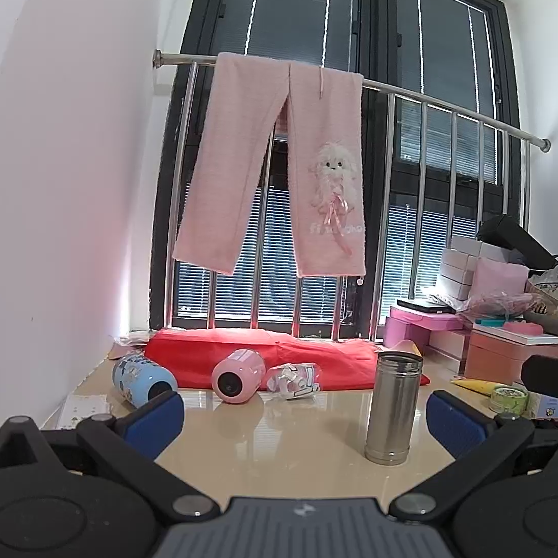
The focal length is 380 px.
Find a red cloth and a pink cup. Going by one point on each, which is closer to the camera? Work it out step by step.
Red cloth: pixel (189, 354), depth ≈ 85.6 cm
Pink cup: pixel (235, 377), depth ≈ 65.4 cm
Compare the depths: 65.4 < 85.6
Answer: pink cup
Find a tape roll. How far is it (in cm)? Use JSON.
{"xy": [504, 398], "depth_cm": 67.2}
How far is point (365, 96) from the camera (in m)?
1.236
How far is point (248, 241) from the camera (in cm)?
115.6
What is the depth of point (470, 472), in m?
0.069
